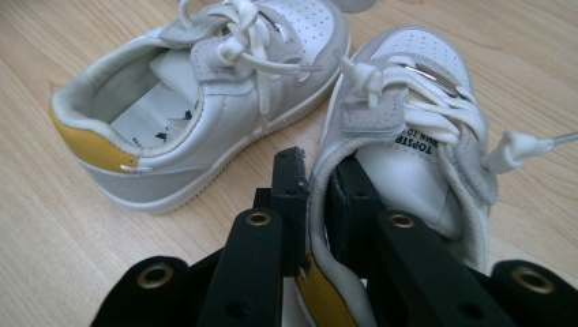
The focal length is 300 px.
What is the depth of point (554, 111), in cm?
19.0
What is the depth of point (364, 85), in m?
0.087
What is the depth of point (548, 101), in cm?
19.2
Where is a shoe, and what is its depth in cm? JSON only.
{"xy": [213, 81], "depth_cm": 11.3}
